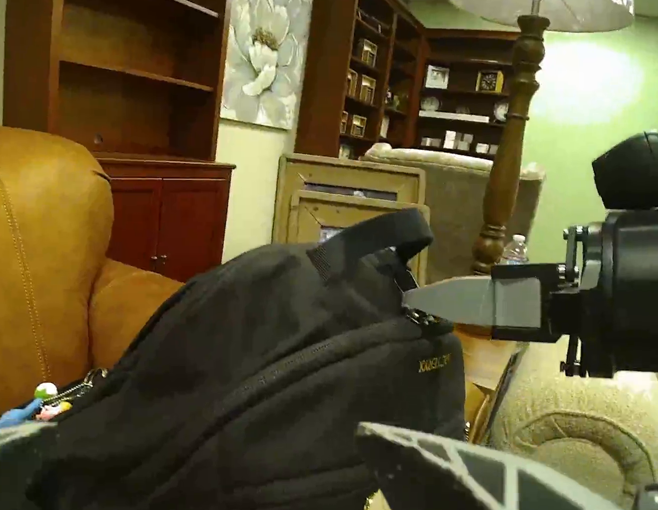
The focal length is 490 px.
how far away is the spot at pixel (574, 27) from the camera in this shot -> Approximately 1.14 m.
how far away is the spot at pixel (320, 129) from the camera in this shot -> Approximately 3.36 m.
how far away is the spot at pixel (160, 48) from the camera in this shot -> Approximately 2.17 m.
how far away is the spot at pixel (62, 199) from the camera in this shot -> Approximately 0.75 m.
how far away is the spot at pixel (495, 425) from the camera in this shot -> Approximately 0.79 m.
how far away is the spot at pixel (570, 132) from the camera in this shot -> Approximately 4.34 m.
